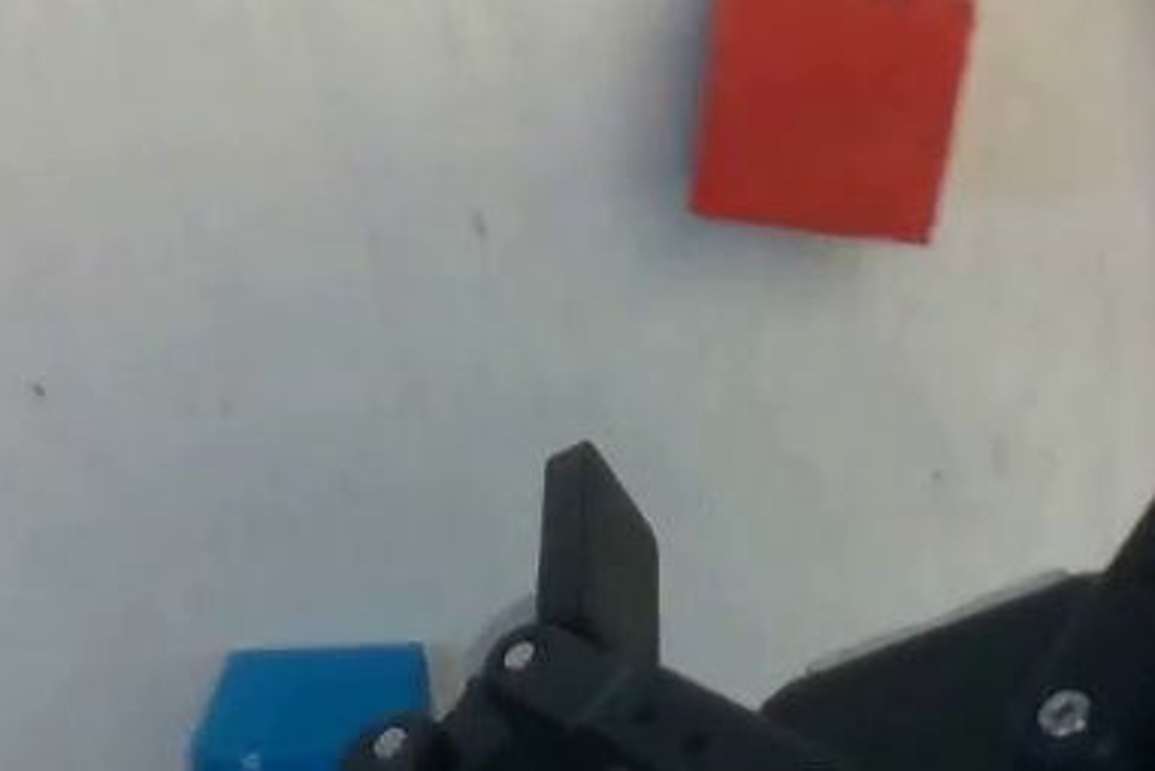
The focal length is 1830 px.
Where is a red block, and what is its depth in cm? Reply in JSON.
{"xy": [842, 28], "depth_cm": 34.6}
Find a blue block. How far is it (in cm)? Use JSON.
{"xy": [291, 709], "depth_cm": 44.5}
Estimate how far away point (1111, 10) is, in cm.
39.2
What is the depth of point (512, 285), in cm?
42.3
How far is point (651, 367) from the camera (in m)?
0.433
